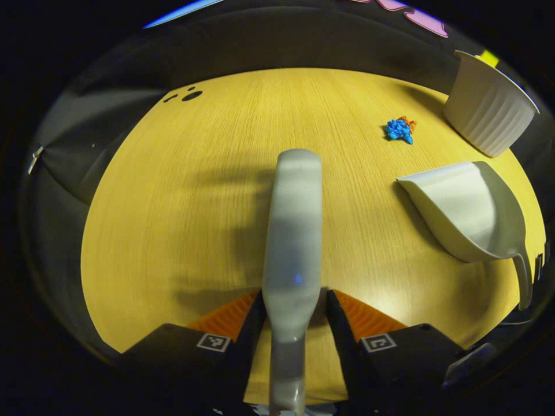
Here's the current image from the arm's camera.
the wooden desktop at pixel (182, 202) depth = 198 millimeters
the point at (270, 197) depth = 188 millimeters
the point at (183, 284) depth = 156 millimeters
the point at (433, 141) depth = 203 millimeters
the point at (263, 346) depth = 121 millimeters
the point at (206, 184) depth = 205 millimeters
